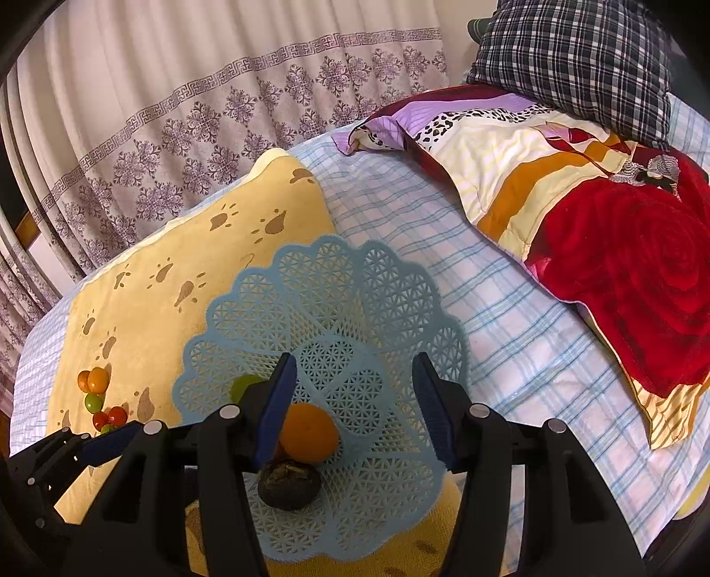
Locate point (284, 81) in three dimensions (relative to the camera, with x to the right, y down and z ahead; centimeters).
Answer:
(-20.7, -64.0, 63.1)

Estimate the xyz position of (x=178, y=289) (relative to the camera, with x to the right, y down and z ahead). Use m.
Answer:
(-0.249, -0.004, 0.334)

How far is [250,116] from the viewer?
0.633m

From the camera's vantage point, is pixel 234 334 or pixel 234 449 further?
pixel 234 334

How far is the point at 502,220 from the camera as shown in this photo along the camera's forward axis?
218 mm

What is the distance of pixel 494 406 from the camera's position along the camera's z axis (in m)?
0.149

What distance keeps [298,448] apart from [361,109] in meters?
0.923

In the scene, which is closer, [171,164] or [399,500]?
[399,500]

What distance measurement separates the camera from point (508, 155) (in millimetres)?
231

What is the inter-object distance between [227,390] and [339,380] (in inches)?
3.80

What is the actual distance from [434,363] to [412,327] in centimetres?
2.9

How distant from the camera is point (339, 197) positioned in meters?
0.370

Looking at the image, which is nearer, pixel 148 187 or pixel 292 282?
pixel 292 282

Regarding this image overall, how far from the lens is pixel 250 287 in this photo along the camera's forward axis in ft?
0.714

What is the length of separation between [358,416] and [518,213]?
0.700 ft

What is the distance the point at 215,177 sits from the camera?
2.324 feet

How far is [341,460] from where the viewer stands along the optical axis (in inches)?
6.04

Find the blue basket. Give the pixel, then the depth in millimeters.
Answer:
(391, 302), 176 millimeters
